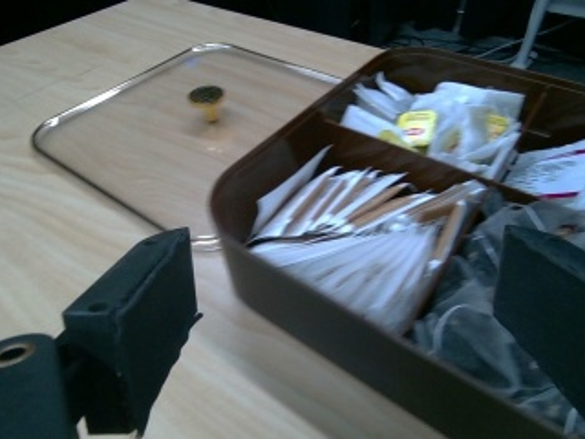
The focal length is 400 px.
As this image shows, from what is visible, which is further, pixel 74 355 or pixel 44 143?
pixel 44 143

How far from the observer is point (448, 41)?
1.89 m

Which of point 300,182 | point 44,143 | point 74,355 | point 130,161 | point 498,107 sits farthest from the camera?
point 44,143

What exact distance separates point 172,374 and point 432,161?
0.631 feet

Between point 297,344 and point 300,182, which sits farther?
point 300,182

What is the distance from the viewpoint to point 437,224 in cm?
20.4

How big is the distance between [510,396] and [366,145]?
0.17 meters

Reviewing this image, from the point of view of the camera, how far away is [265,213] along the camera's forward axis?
23.8 cm

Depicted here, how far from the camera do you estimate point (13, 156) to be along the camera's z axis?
356 mm

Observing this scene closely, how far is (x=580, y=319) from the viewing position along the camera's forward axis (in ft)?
0.23

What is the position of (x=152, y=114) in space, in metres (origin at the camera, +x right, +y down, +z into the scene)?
(-0.135, -0.102, 0.391)

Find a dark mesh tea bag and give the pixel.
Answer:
(481,344)

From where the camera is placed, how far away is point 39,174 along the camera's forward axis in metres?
0.34

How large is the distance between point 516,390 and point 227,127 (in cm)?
30.4

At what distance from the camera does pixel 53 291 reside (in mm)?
253

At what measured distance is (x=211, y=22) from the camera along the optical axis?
548mm

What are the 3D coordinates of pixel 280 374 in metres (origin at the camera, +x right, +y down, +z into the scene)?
(-0.006, 0.081, 0.209)

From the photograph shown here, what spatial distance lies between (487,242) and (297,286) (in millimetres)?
98
